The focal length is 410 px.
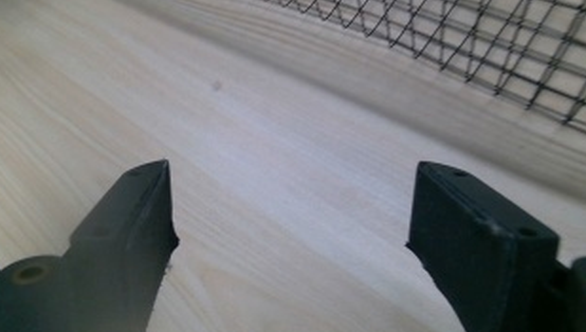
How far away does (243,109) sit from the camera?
0.21 m

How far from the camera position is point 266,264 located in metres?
0.17

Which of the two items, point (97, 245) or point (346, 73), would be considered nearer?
point (97, 245)

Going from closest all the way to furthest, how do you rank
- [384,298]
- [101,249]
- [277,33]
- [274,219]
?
1. [101,249]
2. [384,298]
3. [274,219]
4. [277,33]

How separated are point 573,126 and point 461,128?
3.9 cm

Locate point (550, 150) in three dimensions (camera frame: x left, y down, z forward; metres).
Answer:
(-0.097, -0.006, 0.166)

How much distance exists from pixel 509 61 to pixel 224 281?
0.15m

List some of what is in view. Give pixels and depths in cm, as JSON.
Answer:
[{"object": "basket", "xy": [518, 21], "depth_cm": 18.9}]

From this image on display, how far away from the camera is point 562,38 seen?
178 mm

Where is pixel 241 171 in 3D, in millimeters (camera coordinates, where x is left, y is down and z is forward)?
(25, 3, 195)

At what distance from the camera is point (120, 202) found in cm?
7.9

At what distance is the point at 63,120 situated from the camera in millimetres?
241

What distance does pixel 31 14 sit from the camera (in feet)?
0.98

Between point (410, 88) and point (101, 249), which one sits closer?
point (101, 249)

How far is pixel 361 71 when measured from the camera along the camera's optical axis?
7.91 inches

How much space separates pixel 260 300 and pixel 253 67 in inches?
4.70

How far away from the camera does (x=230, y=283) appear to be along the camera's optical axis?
174 millimetres

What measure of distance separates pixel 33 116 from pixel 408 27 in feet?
0.75
